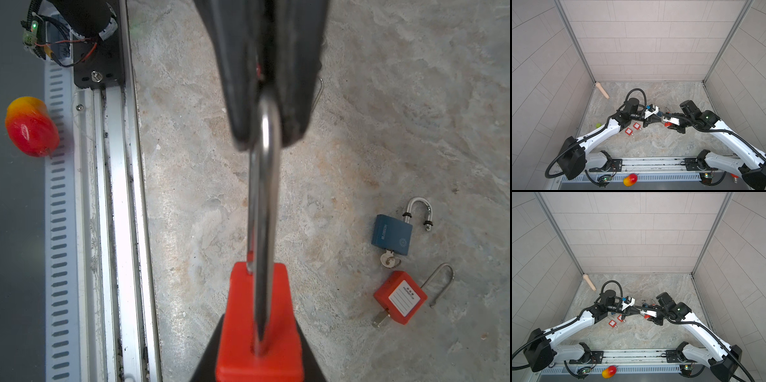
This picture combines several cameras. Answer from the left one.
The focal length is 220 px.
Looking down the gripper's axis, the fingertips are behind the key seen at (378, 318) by 4.7 inches.
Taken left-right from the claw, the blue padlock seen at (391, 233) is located 7.3 inches right.
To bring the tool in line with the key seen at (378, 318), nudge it right.
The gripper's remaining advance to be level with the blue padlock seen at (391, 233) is 6.9 inches.
